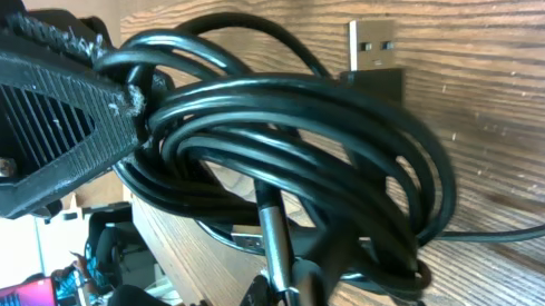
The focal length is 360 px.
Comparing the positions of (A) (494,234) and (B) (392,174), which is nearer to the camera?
(B) (392,174)

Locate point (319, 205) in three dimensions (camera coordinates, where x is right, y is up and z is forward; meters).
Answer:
(0.012, -0.013, 0.090)

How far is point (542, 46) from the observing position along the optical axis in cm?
12.9

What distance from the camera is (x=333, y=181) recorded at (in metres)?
0.09

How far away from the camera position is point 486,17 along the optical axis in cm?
14.5

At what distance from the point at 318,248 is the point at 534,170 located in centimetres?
10.5

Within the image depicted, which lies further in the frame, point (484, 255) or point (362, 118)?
point (484, 255)

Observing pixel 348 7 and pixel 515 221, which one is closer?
pixel 515 221

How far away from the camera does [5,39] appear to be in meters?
0.11

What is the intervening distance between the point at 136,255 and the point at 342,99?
373.7cm

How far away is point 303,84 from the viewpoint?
0.273 ft

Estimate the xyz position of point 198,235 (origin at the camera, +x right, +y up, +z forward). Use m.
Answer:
(-0.093, -0.105, 0.466)

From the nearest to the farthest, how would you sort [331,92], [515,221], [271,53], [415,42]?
[331,92] → [515,221] → [415,42] → [271,53]

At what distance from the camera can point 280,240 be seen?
0.09 m

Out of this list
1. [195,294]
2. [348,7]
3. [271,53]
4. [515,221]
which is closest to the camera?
[515,221]

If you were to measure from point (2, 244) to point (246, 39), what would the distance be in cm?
353.0

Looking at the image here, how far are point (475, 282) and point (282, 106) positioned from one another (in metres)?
0.14

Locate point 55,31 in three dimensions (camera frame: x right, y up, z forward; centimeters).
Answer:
(-6.8, 3.8, 11.9)

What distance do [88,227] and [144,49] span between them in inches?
147.67

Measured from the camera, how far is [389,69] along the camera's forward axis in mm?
90

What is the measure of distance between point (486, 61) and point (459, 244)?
83 millimetres

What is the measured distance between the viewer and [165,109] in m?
0.10

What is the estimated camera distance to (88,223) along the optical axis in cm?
336.5
